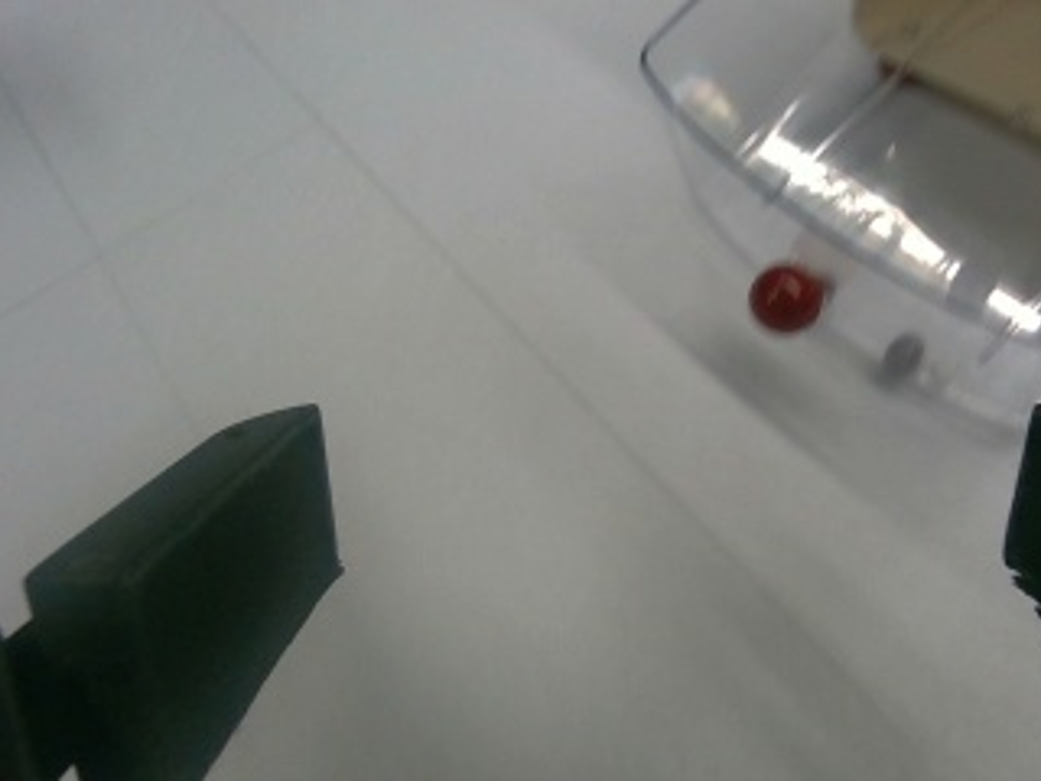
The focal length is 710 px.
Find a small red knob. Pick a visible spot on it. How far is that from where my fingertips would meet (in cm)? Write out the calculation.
Where the fingertips would meet: pixel (659, 431), depth ≈ 11.2 cm
Small red knob: pixel (788, 294), depth ≈ 16.3 cm
Forward = object depth − fingertip depth = 16.3 − 11.2 = 5.1 cm
Right of the fingertips ≈ 3.4 cm
Down from the fingertips ≈ -2.8 cm
Total distance = √(forward² + right² + down²) = √(5.1² + 3.4² + (-2.8)²) = 6.7 cm
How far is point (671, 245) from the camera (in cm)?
21.8
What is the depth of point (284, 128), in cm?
27.0
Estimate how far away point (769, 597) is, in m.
0.17
